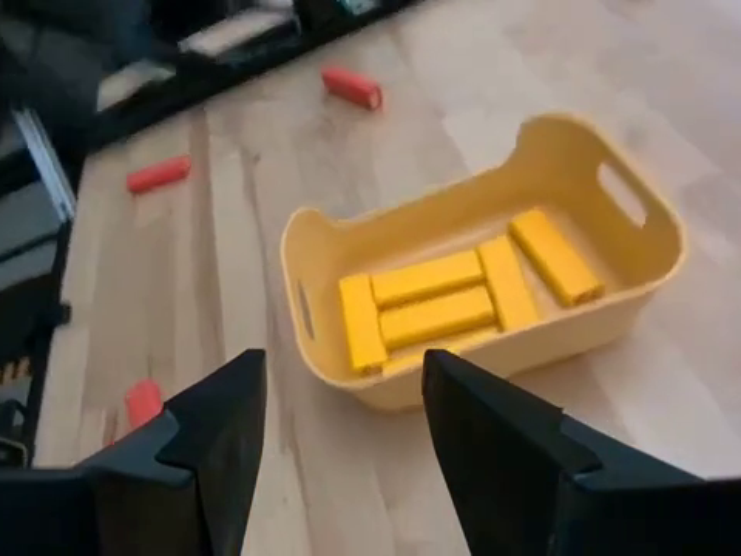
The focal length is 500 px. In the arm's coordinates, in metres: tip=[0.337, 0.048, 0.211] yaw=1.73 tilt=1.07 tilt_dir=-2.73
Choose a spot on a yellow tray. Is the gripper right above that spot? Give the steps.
Yellow tray: at (565, 175)
Where the gripper would land: (485, 538)
Offset right in the picture ≈ 0.098 m
Offset up in the picture ≈ 0.200 m
Picture right, in the arm's axes = (cos(yaw), sin(yaw)) = (cos(1.73), sin(1.73)) = (-0.159, 0.987)
Picture up, in the arm's axes = (-sin(yaw), cos(yaw)) = (-0.987, -0.159)
Move = offset right · picture right + offset up · picture up = 0.098 · (-0.159, 0.987) + 0.200 · (-0.987, -0.159) = (-0.213, 0.065) m
Target = tip + move = (0.337, 0.048) + (-0.213, 0.065) = (0.124, 0.113) m
Distance to move = √((-0.213)² + 0.065²) = 0.223 m
Lined up (within 0.02 m)? 0.223 ≥ 0.02, so no
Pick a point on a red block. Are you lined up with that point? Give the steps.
Red block: at (355, 87)
Where the gripper would land: (485, 538)
Offset right in the picture ≈ -0.036 m
Offset up in the picture ≈ 0.404 m
Picture right, in the arm's axes = (cos(yaw), sin(yaw)) = (cos(1.73), sin(1.73)) = (-0.159, 0.987)
Picture up, in the arm's axes = (-sin(yaw), cos(yaw)) = (-0.987, -0.159)
Move = offset right · picture right + offset up · picture up = -0.036 · (-0.159, 0.987) + 0.404 · (-0.987, -0.159) = (-0.393, -0.100) m
Target = tip + move = (0.337, 0.048) + (-0.393, -0.100) = (-0.056, -0.052) m
Distance to move = √((-0.393)² + (-0.100)²) = 0.406 m
Lined up (within 0.02 m)? 0.406 ≥ 0.02, so no
